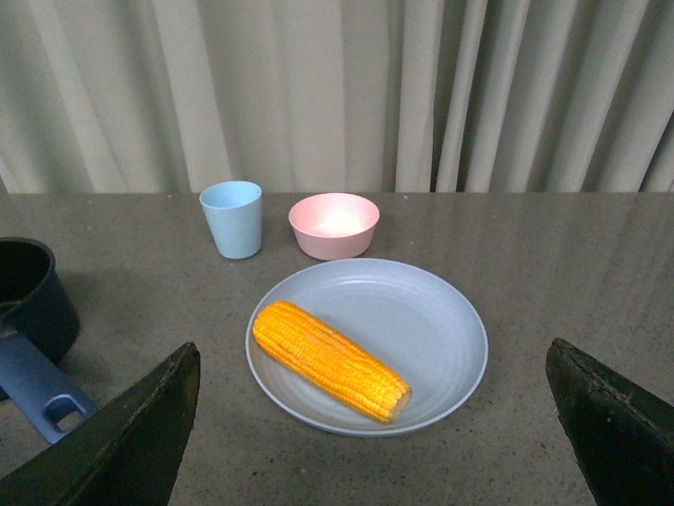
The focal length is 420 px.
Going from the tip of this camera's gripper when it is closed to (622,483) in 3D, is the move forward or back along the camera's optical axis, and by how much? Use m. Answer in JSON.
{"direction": "back", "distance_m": 0.023}

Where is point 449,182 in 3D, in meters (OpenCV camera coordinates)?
(0.192, -0.129, 0.718)

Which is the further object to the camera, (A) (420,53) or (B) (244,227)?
(A) (420,53)

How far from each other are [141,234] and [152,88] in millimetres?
242

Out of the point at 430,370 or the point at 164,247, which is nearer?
the point at 430,370

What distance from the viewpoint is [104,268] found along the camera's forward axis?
551mm

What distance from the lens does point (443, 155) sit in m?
0.690

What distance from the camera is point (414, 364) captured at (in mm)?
400

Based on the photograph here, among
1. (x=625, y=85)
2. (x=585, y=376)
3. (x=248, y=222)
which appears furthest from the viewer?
(x=625, y=85)

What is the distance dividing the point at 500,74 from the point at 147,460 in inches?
25.84

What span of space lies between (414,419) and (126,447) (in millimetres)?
308

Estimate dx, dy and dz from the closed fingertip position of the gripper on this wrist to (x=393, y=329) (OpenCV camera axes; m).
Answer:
(0.051, 0.052, 0.339)

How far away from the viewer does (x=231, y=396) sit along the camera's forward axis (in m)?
0.376

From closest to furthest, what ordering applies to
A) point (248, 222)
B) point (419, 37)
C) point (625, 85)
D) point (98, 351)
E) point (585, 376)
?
point (585, 376)
point (98, 351)
point (248, 222)
point (419, 37)
point (625, 85)

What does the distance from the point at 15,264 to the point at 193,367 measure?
1.632 feet

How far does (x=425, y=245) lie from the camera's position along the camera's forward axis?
590 millimetres

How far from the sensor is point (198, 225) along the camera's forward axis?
2.127ft

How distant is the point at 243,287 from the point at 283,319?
141 mm

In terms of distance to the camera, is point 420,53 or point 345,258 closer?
point 345,258

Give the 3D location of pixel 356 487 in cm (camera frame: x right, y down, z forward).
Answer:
(1.4, 16.9, 30.7)

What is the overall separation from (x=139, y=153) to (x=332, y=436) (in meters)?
0.587

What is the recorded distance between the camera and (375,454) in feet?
1.079

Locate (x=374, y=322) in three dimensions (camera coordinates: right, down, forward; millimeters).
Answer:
(40, 68, 449)

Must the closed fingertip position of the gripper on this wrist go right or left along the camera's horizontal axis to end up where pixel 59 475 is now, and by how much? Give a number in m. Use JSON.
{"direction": "left", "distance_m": 0.048}

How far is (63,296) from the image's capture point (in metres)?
0.425

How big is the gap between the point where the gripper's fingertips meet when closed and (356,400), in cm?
25.8

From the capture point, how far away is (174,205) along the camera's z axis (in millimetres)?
707
